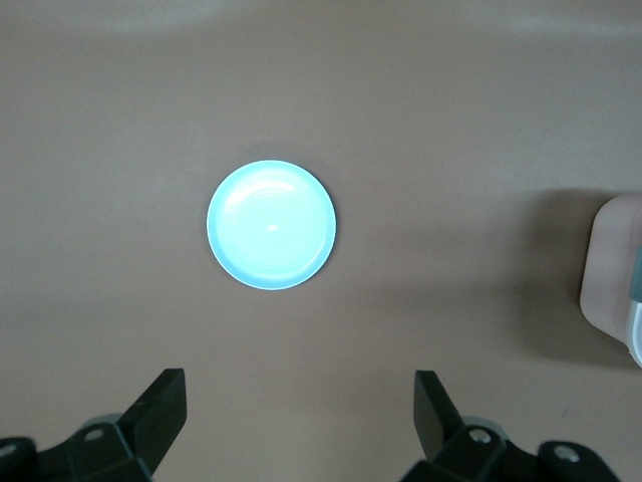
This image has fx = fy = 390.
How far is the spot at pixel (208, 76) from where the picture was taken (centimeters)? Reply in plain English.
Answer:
About 55.8 cm.
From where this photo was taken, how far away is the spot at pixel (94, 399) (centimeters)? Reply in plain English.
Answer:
The depth is 61.3 cm.
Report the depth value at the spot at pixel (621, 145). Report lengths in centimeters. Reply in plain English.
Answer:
Roughly 54.9 cm.
